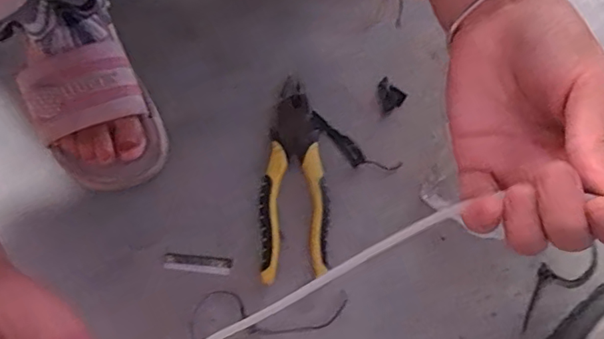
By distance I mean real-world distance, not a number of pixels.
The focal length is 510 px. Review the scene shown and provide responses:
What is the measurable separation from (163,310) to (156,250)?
5.1 centimetres

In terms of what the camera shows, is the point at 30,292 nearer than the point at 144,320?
Yes

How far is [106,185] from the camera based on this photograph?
0.44 meters

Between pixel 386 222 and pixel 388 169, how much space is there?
0.172 ft

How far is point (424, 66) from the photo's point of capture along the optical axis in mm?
509

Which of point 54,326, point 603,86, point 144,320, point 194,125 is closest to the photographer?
point 603,86

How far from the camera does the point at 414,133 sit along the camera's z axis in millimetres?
485

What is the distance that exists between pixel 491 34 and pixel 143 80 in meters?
0.34

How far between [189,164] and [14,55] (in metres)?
0.22

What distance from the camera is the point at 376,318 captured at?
0.44 metres

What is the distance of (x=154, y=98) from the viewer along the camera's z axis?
0.48 metres

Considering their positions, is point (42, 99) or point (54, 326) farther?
point (42, 99)

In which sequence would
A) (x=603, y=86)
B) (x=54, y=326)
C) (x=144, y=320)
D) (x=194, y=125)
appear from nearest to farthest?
(x=603, y=86)
(x=54, y=326)
(x=144, y=320)
(x=194, y=125)

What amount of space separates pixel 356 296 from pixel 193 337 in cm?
14.1

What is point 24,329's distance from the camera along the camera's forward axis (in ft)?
0.80

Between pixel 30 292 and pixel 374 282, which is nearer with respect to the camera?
pixel 30 292

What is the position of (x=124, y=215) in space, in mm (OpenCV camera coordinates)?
(-161, 41, 460)

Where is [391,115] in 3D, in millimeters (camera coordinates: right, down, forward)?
(87, -52, 495)

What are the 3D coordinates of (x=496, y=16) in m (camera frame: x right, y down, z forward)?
(0.091, -0.072, 0.239)

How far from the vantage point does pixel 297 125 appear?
46.3 centimetres

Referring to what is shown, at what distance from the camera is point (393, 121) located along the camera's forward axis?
0.49 metres

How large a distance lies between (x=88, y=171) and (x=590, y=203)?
1.263 ft

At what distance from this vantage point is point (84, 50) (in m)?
0.44
